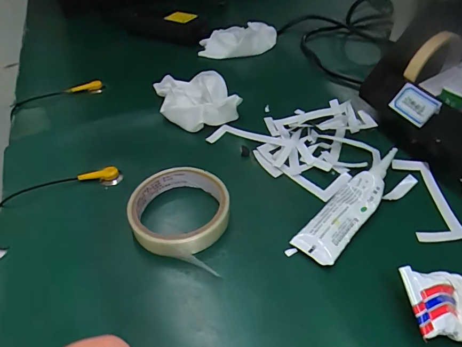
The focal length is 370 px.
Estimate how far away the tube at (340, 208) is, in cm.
34.7
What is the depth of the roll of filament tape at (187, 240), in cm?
34.4
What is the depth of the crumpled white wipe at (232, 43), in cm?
60.7
